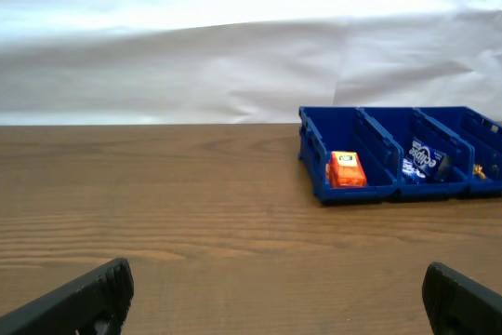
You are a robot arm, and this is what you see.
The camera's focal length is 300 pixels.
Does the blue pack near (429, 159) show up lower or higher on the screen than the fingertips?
Higher

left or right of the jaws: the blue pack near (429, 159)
Right

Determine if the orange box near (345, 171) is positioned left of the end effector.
No

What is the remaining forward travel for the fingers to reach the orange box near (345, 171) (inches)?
About 11.1 in

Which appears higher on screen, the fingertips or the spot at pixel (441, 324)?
The fingertips

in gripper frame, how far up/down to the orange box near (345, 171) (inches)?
4.1 in down

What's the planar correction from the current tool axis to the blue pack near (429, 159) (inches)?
8.3 in right / 4.4 in down

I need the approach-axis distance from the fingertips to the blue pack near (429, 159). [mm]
About 345 mm

